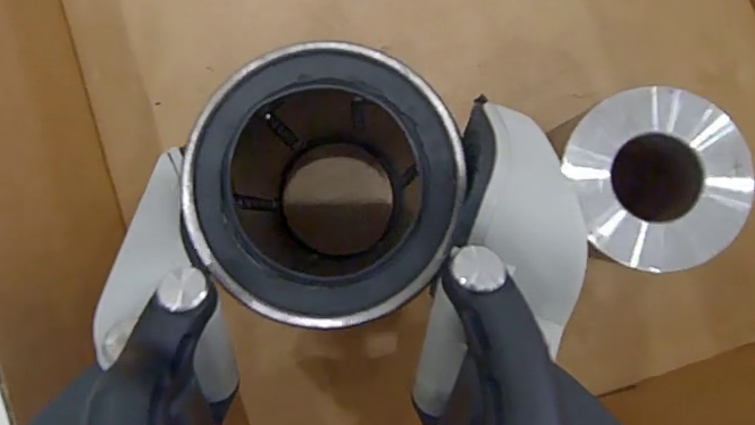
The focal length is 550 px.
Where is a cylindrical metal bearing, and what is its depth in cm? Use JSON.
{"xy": [326, 161], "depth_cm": 15.9}
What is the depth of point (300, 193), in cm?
15.9
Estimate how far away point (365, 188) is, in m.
0.16
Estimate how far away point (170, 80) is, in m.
0.17
